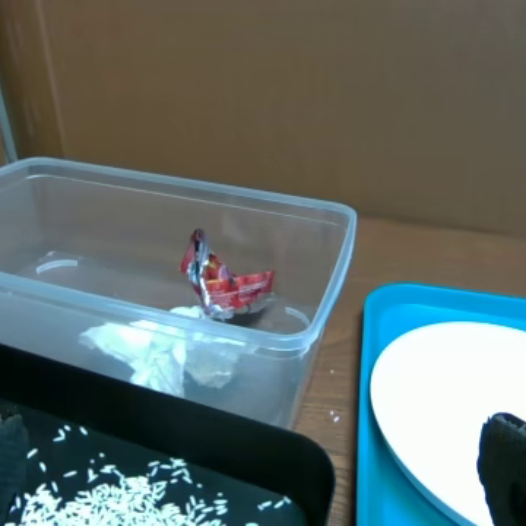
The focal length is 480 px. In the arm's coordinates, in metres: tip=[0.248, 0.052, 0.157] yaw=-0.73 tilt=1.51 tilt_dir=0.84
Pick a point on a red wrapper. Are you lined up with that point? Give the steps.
Red wrapper: pixel (233, 294)
Spot straight below the gripper: below the image
Error right in the image ≈ -0.010 m
Error up in the image ≈ 0.222 m
Image right, in the arm's axes = (cos(yaw), sin(yaw)) = (cos(-0.73), sin(-0.73)) = (0.745, -0.667)
Image up, in the arm's axes = (-sin(yaw), cos(yaw)) = (0.667, 0.745)
Move = error right × image right + error up × image up = -0.010 × (0.745, -0.667) + 0.222 × (0.667, 0.745) = (0.141, 0.172) m
Goal = tip + move = (0.248, 0.052) + (0.141, 0.172) = (0.389, 0.224) m
Distance to move = √(0.141² + 0.172²) = 0.222 m
Lined up (within 0.02 m)? 0.222 ≥ 0.02, so no
